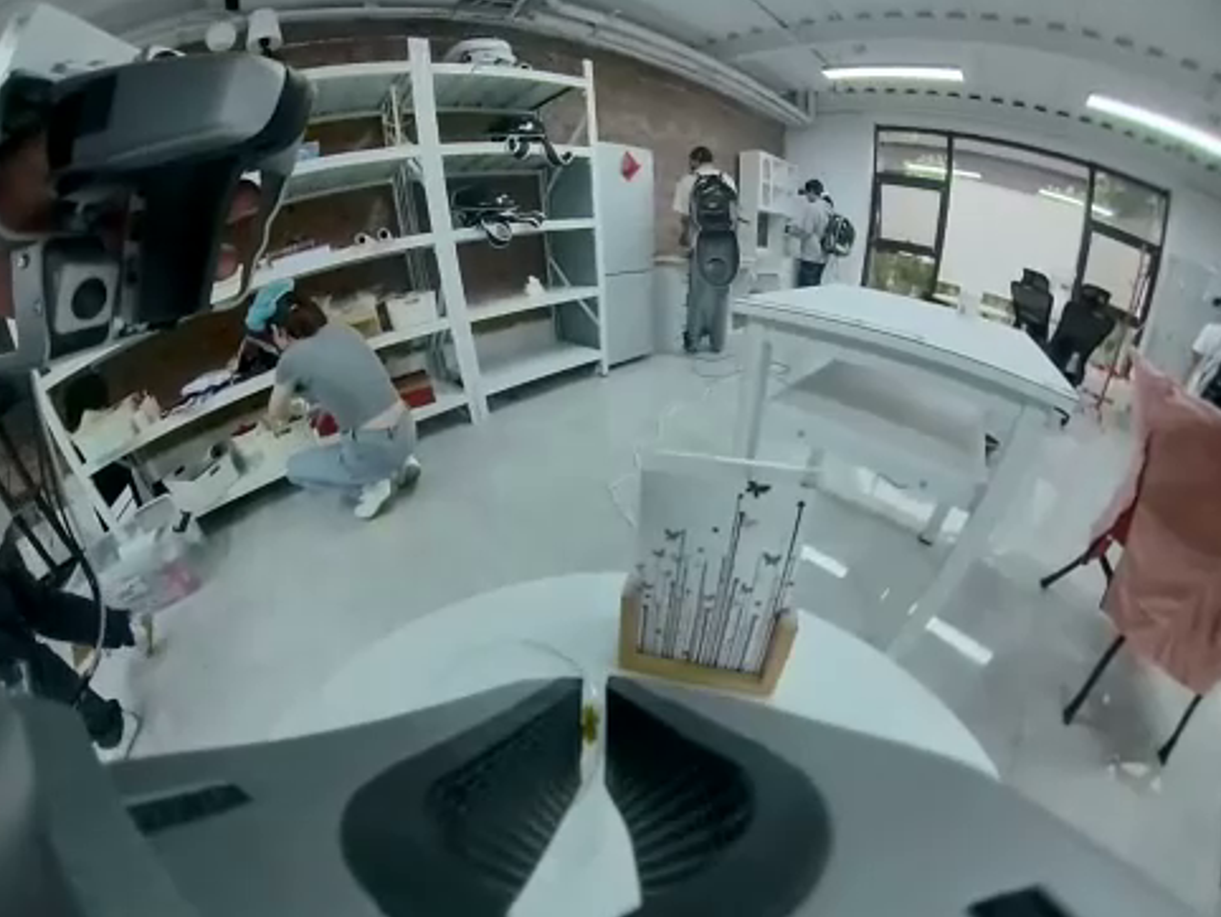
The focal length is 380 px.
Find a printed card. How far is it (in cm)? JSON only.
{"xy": [715, 568], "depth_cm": 20.3}
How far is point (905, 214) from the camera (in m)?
2.91
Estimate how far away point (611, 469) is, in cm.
158.9
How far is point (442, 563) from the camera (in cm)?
122.0
